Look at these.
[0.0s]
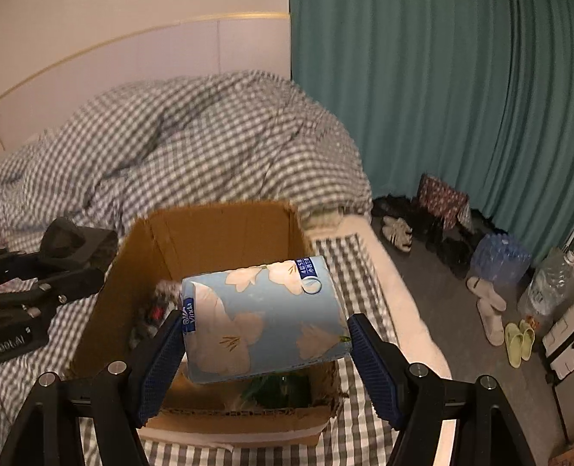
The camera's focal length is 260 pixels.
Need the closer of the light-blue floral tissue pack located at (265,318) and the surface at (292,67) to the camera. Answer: The light-blue floral tissue pack located at (265,318).
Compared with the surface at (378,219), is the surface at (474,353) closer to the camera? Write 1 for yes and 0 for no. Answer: 1
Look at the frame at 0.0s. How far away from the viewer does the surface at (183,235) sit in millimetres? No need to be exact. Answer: 372 mm.
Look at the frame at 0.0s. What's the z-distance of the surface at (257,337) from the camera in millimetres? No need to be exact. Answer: 103 mm.
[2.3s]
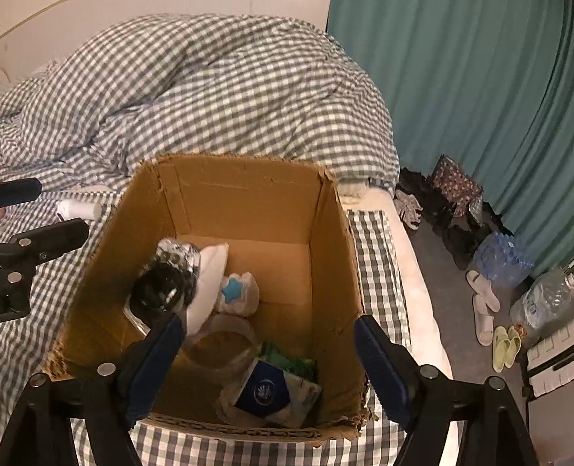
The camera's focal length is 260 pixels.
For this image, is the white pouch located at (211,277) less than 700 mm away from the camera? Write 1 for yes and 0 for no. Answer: 1
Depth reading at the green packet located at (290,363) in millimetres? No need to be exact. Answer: 248 mm.
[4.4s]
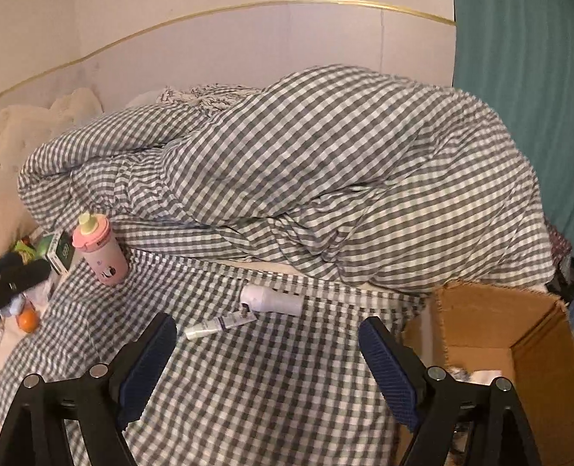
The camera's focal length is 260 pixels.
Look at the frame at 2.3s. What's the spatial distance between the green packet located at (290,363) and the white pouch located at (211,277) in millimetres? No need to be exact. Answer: 124 mm.
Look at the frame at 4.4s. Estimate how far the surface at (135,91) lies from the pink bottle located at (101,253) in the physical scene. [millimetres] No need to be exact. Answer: 1267 mm.
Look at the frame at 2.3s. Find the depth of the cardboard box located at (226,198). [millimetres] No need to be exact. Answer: 337 mm.
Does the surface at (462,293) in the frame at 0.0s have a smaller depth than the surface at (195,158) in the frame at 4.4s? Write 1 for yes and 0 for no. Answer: 0
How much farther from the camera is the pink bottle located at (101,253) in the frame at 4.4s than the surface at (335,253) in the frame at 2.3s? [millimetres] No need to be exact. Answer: 159 mm.
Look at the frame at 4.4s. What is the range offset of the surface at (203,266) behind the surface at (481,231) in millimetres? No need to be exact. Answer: 159 mm.
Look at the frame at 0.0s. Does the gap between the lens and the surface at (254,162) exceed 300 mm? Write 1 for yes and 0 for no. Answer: 1
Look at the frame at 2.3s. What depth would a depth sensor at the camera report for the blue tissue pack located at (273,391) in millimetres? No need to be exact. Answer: 210 mm.
